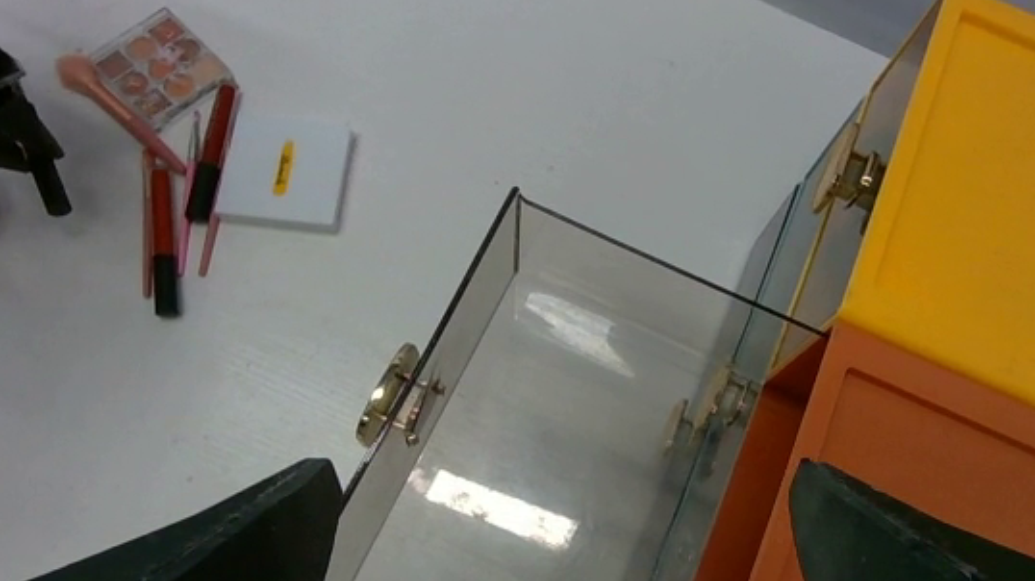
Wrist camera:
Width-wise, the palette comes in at sixty-seven millimetres.
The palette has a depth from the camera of five hundred eight millimetres.
